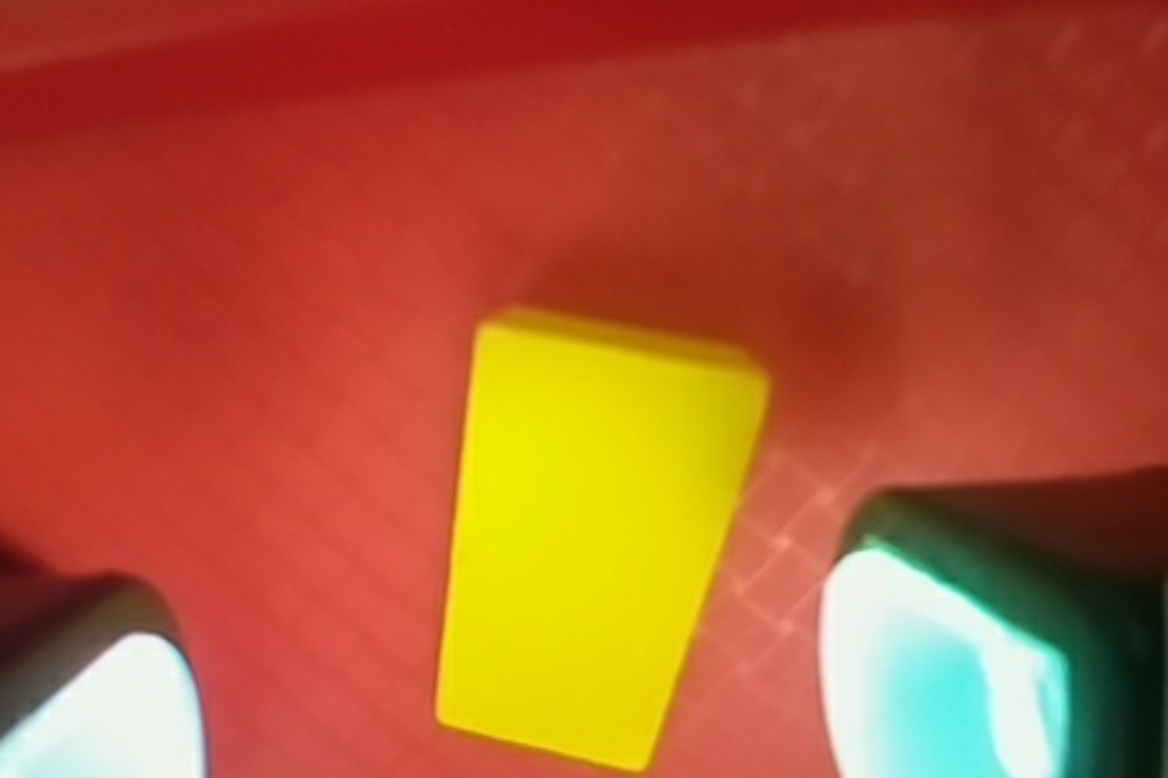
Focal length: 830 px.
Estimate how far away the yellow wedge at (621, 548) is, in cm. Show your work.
True span ≈ 3.0 cm
Edges: (453, 516), (715, 567)
Span in the image = √((715 - 453)² + (567 - 516)²) = 267 px
Depth = focal length · true span / span in the image = 830 · 3.0 / 267 = 9.3 cm
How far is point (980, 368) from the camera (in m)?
0.103
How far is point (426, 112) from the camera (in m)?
0.109
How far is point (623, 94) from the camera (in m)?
0.106
